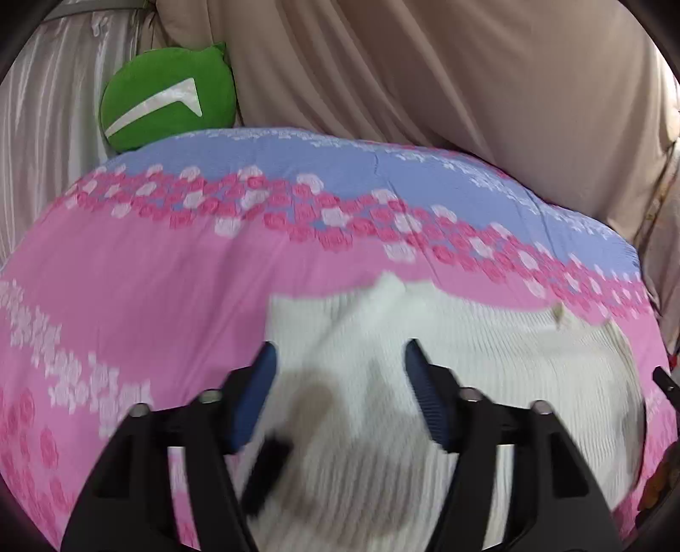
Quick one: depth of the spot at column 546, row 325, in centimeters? 21.7 centimeters or so.
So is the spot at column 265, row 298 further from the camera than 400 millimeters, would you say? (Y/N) N.
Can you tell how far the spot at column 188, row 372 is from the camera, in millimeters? Maybe 154 millimeters.
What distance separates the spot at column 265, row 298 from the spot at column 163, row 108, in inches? Best guess: 19.3 inches.
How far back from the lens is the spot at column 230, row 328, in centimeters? Looks like 18.2 centimeters.
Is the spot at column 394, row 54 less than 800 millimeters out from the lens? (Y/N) Y.
